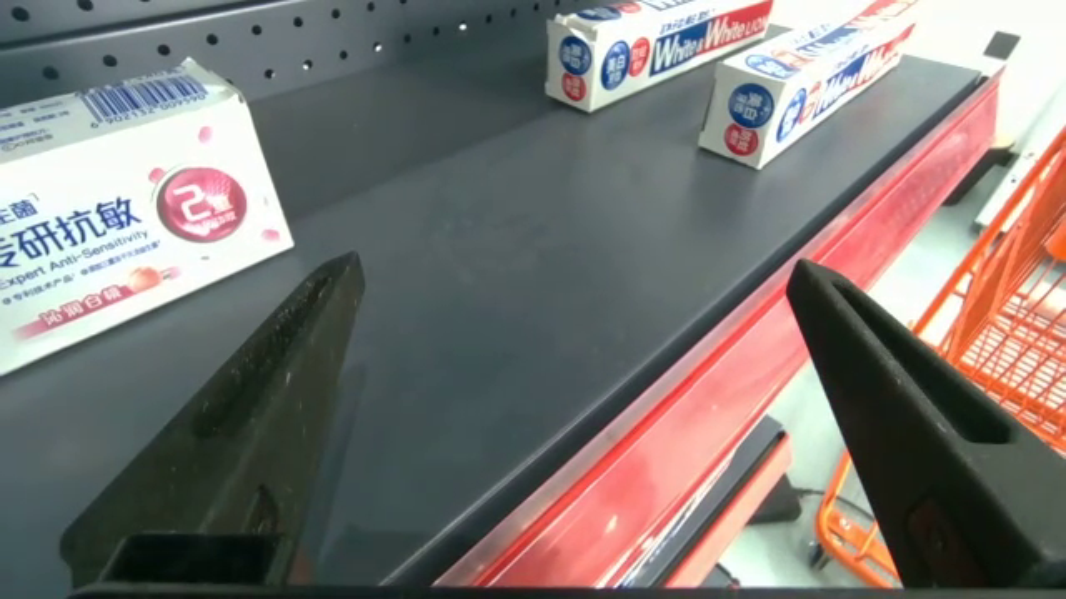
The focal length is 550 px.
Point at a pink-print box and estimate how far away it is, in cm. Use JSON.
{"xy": [117, 208], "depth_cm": 18.1}
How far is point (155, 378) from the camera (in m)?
0.183
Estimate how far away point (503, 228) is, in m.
0.243
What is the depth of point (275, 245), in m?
0.225
